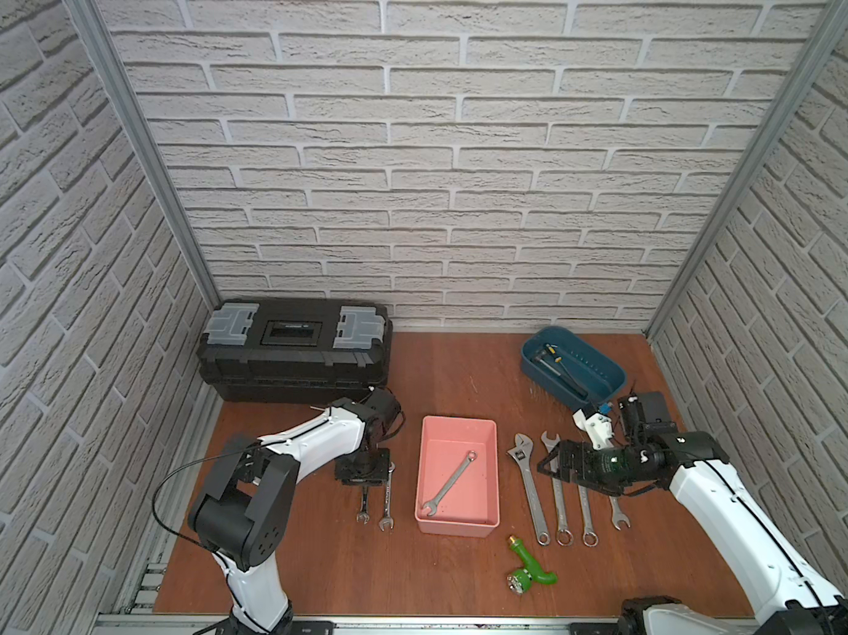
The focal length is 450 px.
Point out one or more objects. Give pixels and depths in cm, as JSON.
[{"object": "black tool in teal box", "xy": [548, 354], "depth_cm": 117.0}, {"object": "black plastic toolbox", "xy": [344, 350], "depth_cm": 96.1}, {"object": "green toy drill", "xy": [519, 581], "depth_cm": 79.2}, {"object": "teal plastic storage box", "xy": [585, 380], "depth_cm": 114.2}]
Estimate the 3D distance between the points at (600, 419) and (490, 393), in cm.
36.6
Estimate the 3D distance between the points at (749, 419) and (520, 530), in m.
0.519
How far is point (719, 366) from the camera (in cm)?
100.0
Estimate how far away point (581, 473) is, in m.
0.699
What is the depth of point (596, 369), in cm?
112.1
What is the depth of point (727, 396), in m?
0.974
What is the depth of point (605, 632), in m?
0.768
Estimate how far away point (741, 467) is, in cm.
92.8
